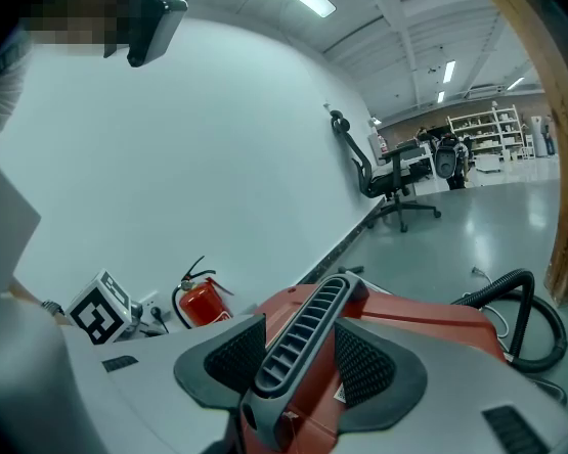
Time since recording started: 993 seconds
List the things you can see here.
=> Gripper jaws, red object with grey handle, fire extinguisher, marker box, black hose, office chair, shelves, ceiling lights
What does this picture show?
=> A gripper's dark textured jaws are around the grey slotted handle of a red case or machine on the floor of a workshop-like room.
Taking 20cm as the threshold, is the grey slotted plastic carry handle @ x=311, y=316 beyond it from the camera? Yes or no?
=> No
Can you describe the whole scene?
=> A wide-angle, tilted view shows a gripper at a red object with a grey slotted handle, beside a white wall. A fire extinguisher and a box with a black and white square marker are on the left, and a black ribbed hose lies on the right. Further back are an office chair, a shiny grey floor and white shelves under ceiling lights.
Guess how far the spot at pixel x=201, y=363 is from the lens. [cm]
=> 4.6cm
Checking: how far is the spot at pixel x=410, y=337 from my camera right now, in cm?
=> 5.1cm
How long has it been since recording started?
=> It has been 993 seconds since recording started.
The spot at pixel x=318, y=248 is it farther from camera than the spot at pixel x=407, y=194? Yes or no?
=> No
